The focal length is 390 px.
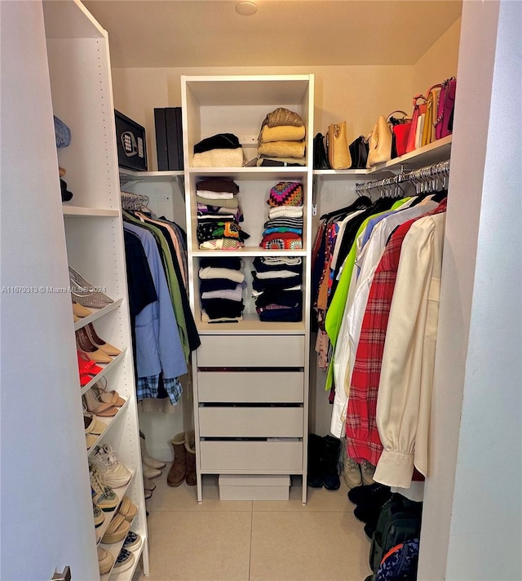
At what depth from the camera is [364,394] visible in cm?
116

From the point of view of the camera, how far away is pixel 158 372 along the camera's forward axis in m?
1.67

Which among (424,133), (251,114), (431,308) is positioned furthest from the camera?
(251,114)

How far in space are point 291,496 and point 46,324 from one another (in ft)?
5.96

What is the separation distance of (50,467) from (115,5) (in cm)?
164

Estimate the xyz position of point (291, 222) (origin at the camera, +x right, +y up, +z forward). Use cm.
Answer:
(16, 35, 199)

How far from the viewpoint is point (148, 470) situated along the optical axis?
7.59 feet

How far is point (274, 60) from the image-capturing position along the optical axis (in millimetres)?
2010

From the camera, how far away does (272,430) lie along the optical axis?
6.57 feet

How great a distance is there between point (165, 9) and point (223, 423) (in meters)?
1.85

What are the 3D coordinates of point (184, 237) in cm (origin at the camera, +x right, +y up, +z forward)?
(-41, 29, 209)

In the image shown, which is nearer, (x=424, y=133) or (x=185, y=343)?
(x=424, y=133)

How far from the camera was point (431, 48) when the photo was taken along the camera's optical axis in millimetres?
1866

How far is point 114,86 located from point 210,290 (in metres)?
1.21

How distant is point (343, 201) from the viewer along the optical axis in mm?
2232

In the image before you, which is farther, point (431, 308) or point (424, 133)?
point (424, 133)

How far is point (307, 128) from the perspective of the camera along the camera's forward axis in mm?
1854

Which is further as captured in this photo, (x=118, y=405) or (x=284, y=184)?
(x=284, y=184)

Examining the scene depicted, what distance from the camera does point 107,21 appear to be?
5.34 ft

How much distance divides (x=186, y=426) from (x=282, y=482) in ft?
2.31

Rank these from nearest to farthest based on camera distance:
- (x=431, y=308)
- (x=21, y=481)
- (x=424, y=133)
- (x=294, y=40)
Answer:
(x=21, y=481)
(x=431, y=308)
(x=424, y=133)
(x=294, y=40)

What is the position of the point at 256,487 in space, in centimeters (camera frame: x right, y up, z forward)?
(-2, -106, 210)

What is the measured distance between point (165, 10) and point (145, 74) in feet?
1.99
